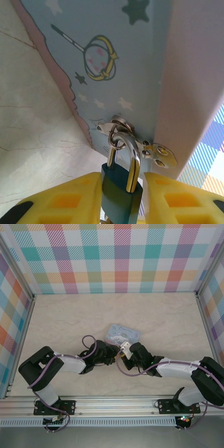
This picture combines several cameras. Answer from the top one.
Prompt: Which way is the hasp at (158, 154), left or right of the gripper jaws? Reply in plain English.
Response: To bring the tool in line with the hasp at (158, 154), nudge it right.

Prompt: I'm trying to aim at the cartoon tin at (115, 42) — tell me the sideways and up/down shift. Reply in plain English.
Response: Before approaching the cartoon tin at (115, 42), the arm must first move 0.1 inches to the left and 2.6 inches up.

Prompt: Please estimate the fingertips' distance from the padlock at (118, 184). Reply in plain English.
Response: Distance from the claw tips to the padlock at (118, 184) is estimated at 0.1 inches.

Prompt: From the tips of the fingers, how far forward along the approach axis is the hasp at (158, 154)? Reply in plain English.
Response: Projected onto the approach axis, the distance from the fingertips to the hasp at (158, 154) comes to 0.3 inches.

